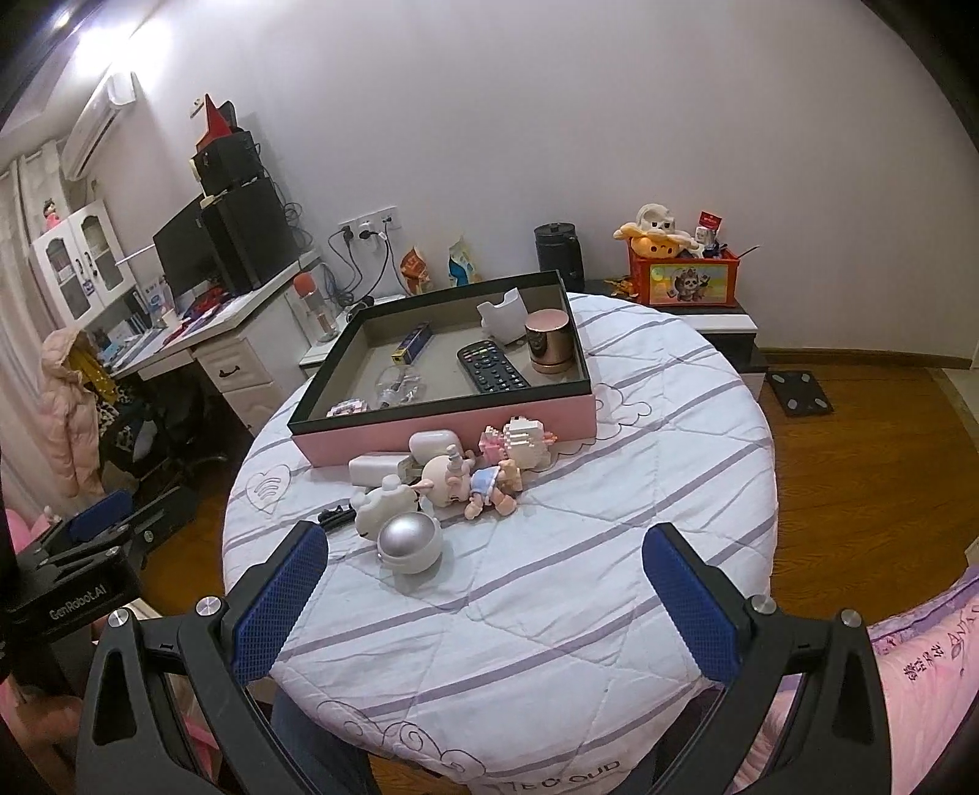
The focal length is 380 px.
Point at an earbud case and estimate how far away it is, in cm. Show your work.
Position in the image: (436, 443)
Endpoints: (409, 452), (457, 436)
Apparent size = √((457 − 409)² + (452 − 436)²) = 51 px
True size ≈ 4.2 cm
Depth = focal length × true size / apparent size = 380 × 4.2 / 51 = 31.3 cm
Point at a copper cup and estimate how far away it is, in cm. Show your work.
Position in the image: (549, 340)
Endpoints: (543, 309), (557, 372)
Apparent size = √((557 − 543)² + (372 − 309)²) = 65 px
True size ≈ 6.5 cm
Depth = focal length × true size / apparent size = 380 × 6.5 / 65 = 38.0 cm
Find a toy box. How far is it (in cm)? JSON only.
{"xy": [684, 279], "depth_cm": 91.8}
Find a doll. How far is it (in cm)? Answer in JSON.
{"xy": [471, 480], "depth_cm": 28.1}
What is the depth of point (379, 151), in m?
1.00
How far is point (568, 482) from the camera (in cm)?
28.0
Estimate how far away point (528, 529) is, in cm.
25.8
